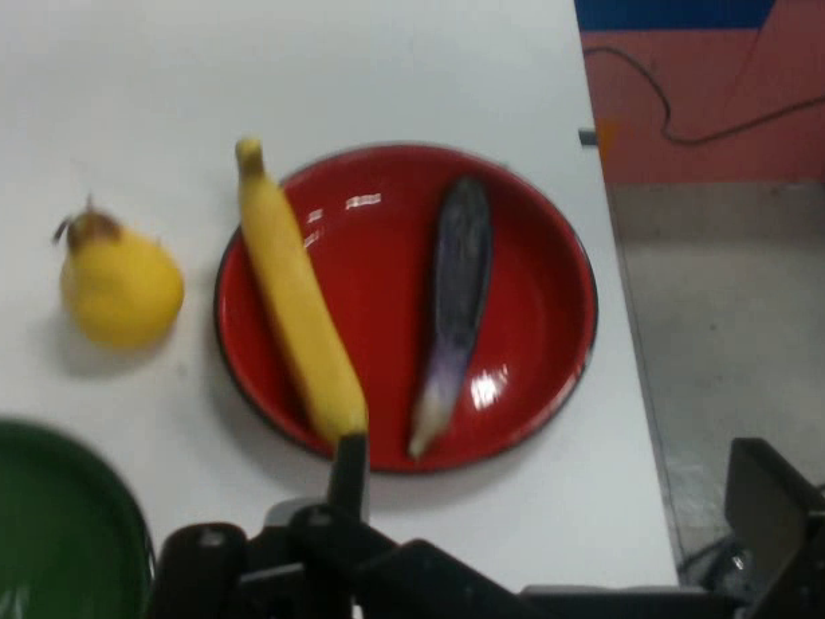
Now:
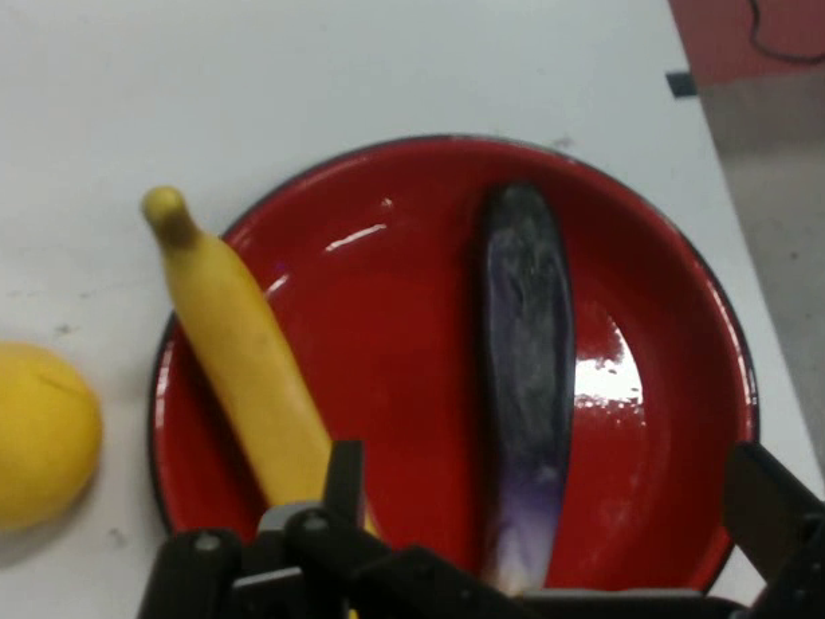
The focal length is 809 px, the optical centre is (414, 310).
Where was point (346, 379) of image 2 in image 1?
[343, 290]
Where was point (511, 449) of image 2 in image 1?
[441, 333]
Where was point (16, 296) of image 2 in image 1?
[131, 217]
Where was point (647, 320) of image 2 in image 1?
[541, 275]
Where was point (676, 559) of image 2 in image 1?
[534, 407]
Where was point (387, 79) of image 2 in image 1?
[395, 115]
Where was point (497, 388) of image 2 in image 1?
[438, 299]
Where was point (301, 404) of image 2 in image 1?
[313, 289]
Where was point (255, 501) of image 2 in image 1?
[276, 348]
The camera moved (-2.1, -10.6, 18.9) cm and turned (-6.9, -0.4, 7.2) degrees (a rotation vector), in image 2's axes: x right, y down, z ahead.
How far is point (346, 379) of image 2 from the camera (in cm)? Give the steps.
Same point in image 1: (343, 290)
Lens distortion: small
With the camera's turn undone = (343, 290) rotated by (6.9, 0.4, -7.2) degrees = (340, 201)
Shift in y = 201 - 379 = -178 px
Pixels from centre = 201 - 310 = -109 px
Depth = (focal length × move down - pixels from centre × move ahead) / shift = (809 × (-10.6) - (-109) × 18.9) / (-178) = (-8575.4 - (-2060.1)) / (-178) = -6515.3 / (-178) = 36.6 cm
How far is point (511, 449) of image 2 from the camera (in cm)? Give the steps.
Same point in image 1: (441, 333)
Lens distortion: small
With the camera's turn undone = (441, 333) rotated by (6.9, 0.4, -7.2) degrees = (443, 232)
Shift in y = 232 - 449 = -217 px
Pixels from centre = 232 - 310 = -78 px
Depth = (focal length × move down - pixels from centre × move ahead) / shift = (809 × (-10.6) - (-78) × 18.9) / (-217) = (-8575.4 - (-1474.2)) / (-217) = -7101.2 / (-217) = 32.7 cm
